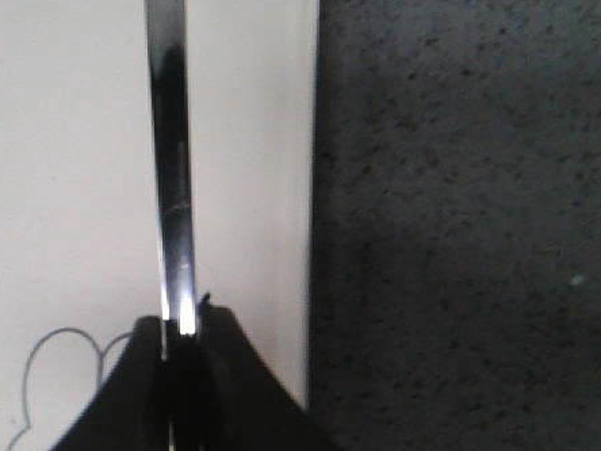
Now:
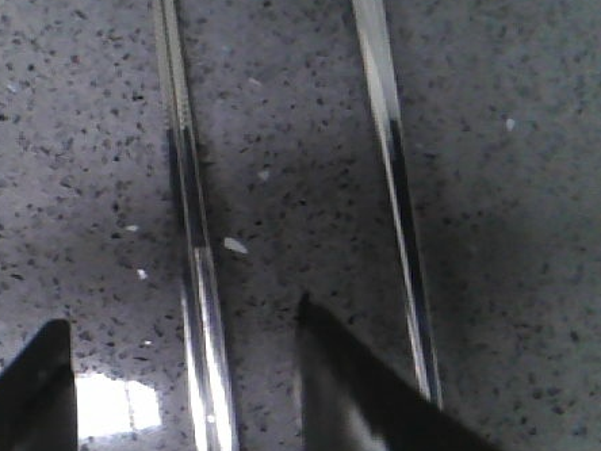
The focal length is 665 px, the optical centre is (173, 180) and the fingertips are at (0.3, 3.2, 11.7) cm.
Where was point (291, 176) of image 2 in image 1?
out of view
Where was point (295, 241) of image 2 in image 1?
out of view
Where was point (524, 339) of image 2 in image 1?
out of view
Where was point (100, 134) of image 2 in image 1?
[570, 103]
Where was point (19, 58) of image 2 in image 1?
[492, 21]
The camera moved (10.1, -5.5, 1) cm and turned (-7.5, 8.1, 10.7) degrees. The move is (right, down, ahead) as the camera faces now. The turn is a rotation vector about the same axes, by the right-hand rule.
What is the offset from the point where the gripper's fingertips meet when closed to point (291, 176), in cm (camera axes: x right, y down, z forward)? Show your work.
In image 1: out of view, so can't triangulate
Depth by eye ~ 19.5 cm
Right of the camera = (x - centre x) * depth / focal length = (291 - 173) * 19.5 / 665 = 3.5 cm
Down from the camera = (y - centre y) * depth / focal length = (176 - 180) * 19.5 / 665 = -0.1 cm
From the fingertips = (right, down, depth) - fingertips = (3.5, -0.1, 19.5) - (0.3, 3.2, 11.7) = (3.2, -3.3, 7.8) cm
Would closing now pinch that exact spot? no
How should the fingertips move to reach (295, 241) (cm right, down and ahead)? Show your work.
In image 1: out of view, so can't triangulate
Depth by eye ~ 19.4 cm
Right of the camera = (x - centre x) * depth / focal length = (295 - 173) * 19.4 / 665 = 3.6 cm
Down from the camera = (y - centre y) * depth / focal length = (241 - 180) * 19.4 / 665 = 1.8 cm
From the fingertips = (right, down, depth) - fingertips = (3.6, 1.8, 19.4) - (0.3, 3.2, 11.7) = (3.3, -1.4, 7.7) cm
Would closing now pinch that exact spot? no
